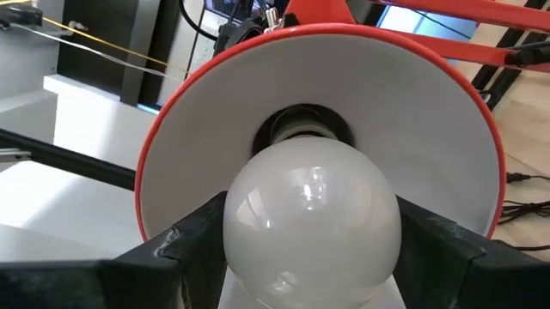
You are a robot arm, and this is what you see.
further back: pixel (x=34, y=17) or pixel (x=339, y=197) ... pixel (x=34, y=17)
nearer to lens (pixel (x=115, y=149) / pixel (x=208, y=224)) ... pixel (x=208, y=224)
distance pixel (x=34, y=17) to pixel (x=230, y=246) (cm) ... 342.7
